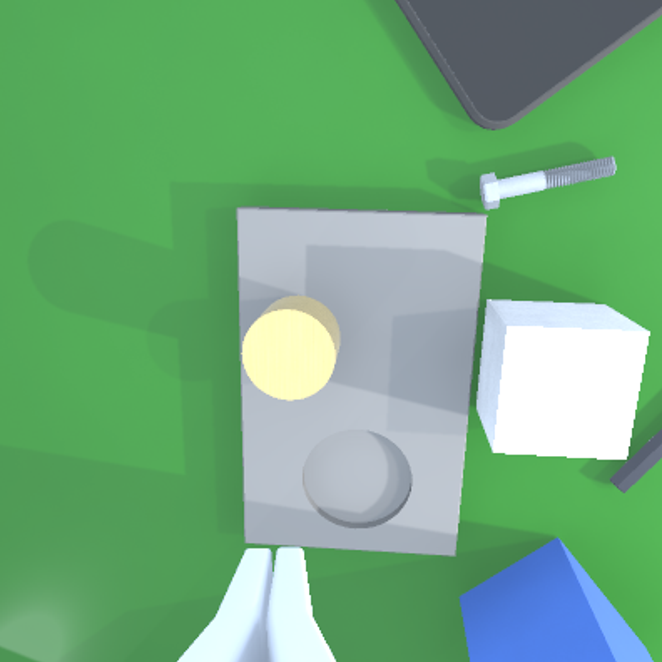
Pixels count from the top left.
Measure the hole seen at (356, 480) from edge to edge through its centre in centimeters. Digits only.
3.9
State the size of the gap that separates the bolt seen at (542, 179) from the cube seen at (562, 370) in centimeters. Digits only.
3.0
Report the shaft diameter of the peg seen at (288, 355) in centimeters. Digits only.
2.8
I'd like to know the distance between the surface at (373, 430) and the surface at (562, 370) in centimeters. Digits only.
6.8
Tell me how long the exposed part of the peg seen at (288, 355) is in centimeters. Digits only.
2.3
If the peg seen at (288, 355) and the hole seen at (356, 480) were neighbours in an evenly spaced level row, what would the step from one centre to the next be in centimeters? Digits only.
5.6
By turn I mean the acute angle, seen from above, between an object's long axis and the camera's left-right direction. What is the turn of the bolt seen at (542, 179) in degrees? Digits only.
12
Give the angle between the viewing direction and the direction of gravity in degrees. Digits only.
14
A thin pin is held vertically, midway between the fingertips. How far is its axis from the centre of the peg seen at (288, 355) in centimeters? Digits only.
2.1
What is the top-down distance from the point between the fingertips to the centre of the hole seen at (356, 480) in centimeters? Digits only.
3.6
